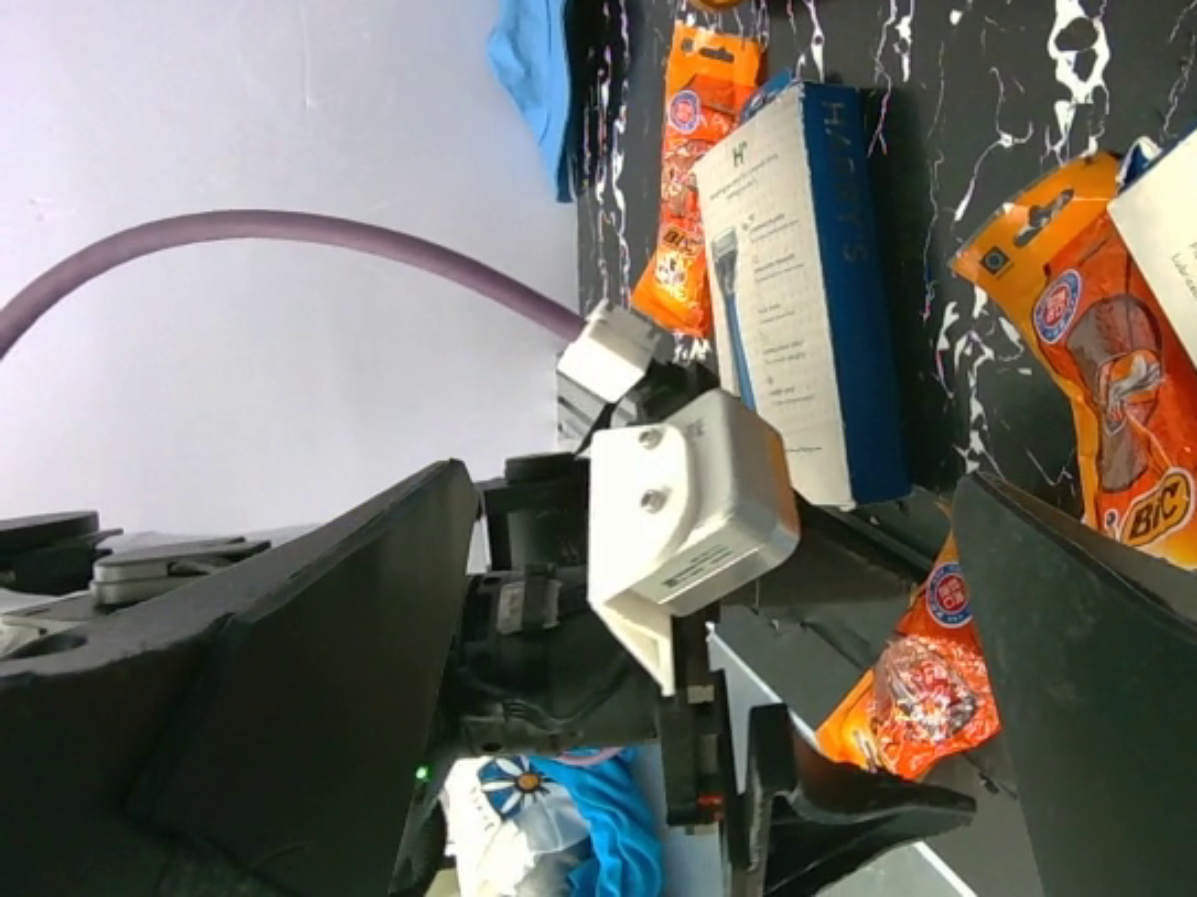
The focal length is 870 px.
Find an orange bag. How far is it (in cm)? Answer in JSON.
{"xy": [713, 69], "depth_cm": 49.1}
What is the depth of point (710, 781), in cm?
24.9
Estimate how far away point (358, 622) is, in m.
0.10
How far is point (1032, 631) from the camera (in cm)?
11.2
